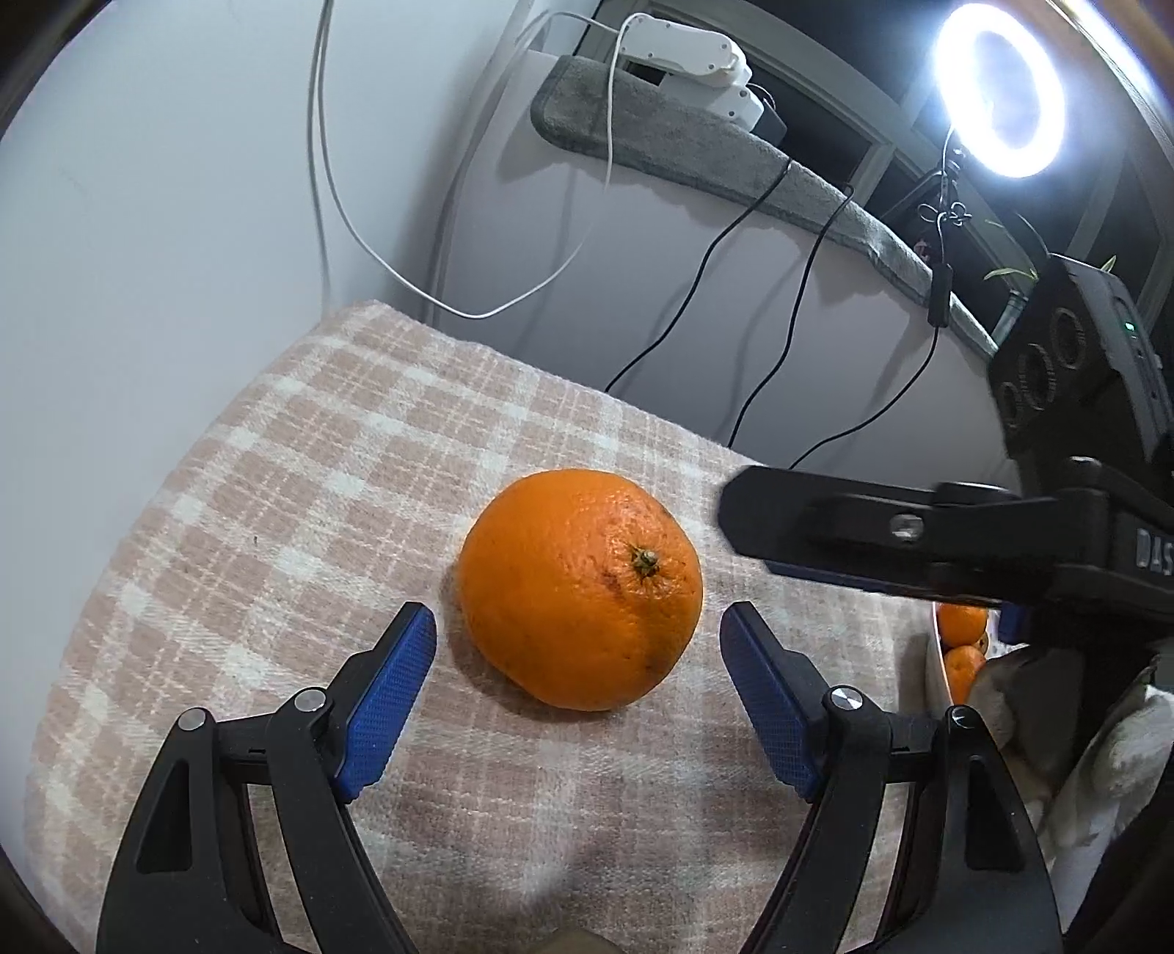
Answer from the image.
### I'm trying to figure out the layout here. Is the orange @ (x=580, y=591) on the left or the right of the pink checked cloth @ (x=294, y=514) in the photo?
right

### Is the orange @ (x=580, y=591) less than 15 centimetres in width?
yes

